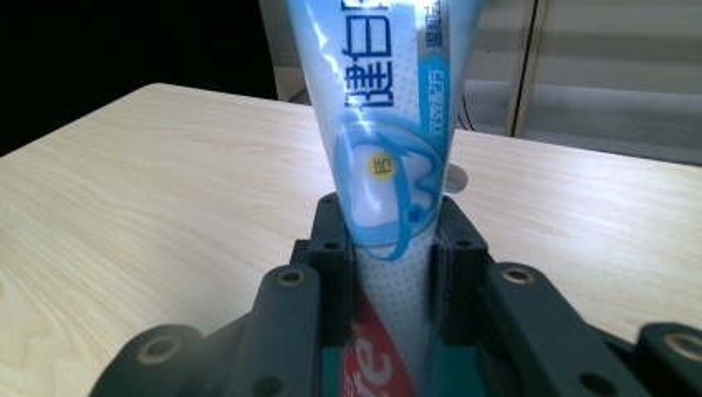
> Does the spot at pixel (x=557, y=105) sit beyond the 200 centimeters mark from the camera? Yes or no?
no
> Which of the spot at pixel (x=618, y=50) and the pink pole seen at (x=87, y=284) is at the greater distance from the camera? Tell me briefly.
The camera can't see the pink pole from here.
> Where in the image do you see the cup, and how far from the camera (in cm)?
I don't see the cup anywhere in the frame.
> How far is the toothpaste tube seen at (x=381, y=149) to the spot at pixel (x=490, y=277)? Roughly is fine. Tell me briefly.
Somewhere around 3 centimeters.
